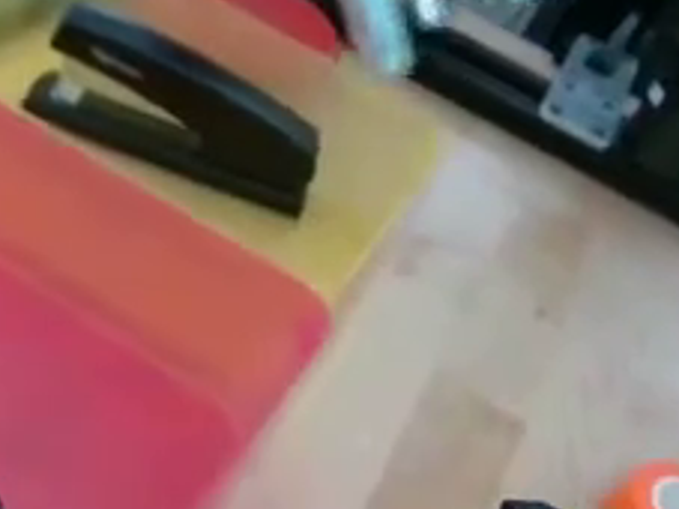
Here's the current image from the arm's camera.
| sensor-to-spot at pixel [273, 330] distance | 37 cm |
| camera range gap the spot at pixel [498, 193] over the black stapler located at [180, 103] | 15 cm |
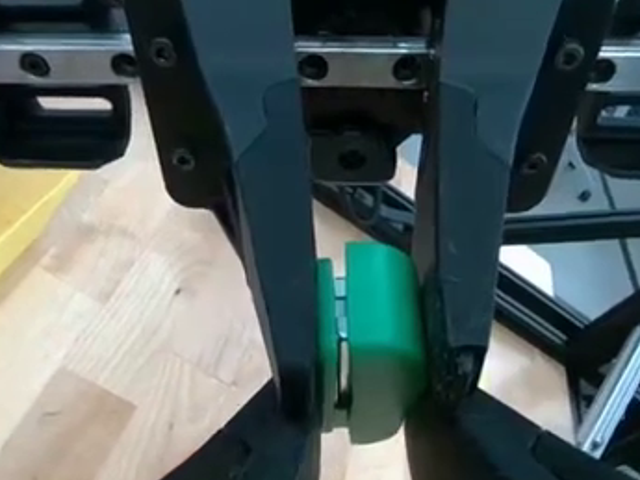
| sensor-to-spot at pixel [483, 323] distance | 9 cm |
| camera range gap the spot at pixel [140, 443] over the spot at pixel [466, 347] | 24 cm |
